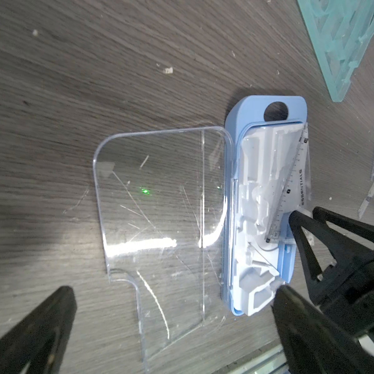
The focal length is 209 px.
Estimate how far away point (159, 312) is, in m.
0.17
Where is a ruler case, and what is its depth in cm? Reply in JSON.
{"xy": [248, 110], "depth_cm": 16.0}
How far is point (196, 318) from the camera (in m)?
0.20
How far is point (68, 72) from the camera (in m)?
0.10
